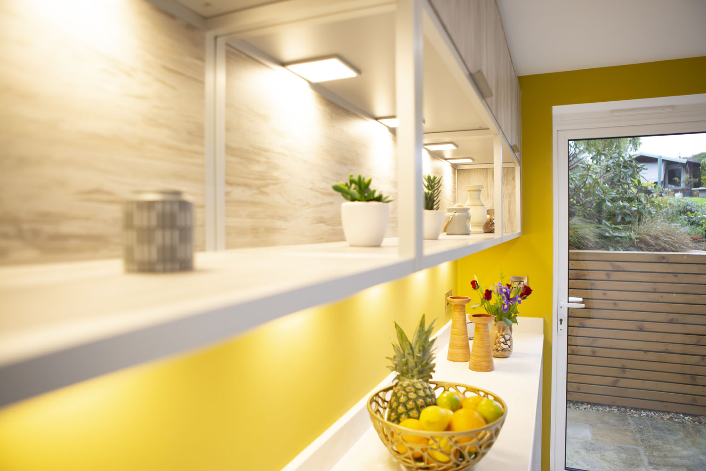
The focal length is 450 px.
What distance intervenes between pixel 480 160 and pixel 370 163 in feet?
4.38

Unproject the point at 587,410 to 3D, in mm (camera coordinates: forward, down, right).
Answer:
(2893, 1116, 1498)

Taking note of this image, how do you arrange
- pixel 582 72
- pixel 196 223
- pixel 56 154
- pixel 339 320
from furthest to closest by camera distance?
pixel 582 72
pixel 339 320
pixel 196 223
pixel 56 154

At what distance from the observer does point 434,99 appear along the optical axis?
52.0 inches

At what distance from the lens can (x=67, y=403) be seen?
22.5 inches

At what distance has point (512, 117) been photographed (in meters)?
2.25

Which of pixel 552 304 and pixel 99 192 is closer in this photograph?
pixel 99 192

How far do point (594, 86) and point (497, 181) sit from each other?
1603mm

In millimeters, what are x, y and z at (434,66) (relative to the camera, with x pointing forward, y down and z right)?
(1047, -392, 188)

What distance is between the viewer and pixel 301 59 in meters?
0.94

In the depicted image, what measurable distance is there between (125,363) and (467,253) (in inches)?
36.2

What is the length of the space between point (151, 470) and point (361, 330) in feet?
2.70

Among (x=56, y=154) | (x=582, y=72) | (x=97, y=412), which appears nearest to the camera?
(x=56, y=154)

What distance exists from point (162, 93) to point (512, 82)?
2125mm

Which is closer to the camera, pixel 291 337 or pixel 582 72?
pixel 291 337

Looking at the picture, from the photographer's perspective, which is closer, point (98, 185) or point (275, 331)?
point (98, 185)

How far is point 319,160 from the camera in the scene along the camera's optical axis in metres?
1.12

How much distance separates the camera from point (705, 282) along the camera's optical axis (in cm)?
269

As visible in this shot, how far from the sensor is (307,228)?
1.05 meters

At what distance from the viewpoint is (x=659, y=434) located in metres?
2.73

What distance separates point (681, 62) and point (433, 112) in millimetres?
2002

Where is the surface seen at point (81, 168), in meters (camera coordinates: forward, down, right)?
(0.54, -0.08, -0.33)

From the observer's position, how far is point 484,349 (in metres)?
1.94
